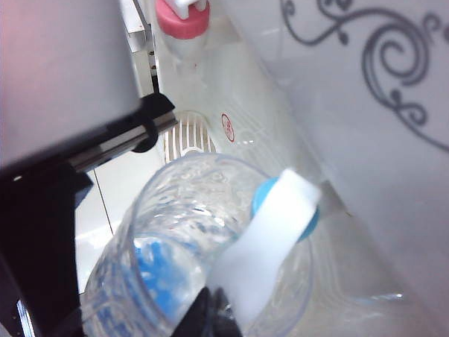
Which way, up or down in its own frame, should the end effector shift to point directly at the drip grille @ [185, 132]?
In the gripper's frame, pointing straight at the drip grille @ [185, 132] requires the gripper to move down.
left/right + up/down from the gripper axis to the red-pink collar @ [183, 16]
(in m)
The gripper should go 0.019 meters left and 0.056 meters up.
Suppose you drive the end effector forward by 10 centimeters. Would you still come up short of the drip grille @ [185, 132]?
Yes
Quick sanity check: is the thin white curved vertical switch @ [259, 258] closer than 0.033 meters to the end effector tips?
Yes
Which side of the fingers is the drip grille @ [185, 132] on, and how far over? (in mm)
Looks like 55 millimeters left.
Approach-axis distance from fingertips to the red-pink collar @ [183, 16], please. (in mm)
99 millimeters in the pointing direction.
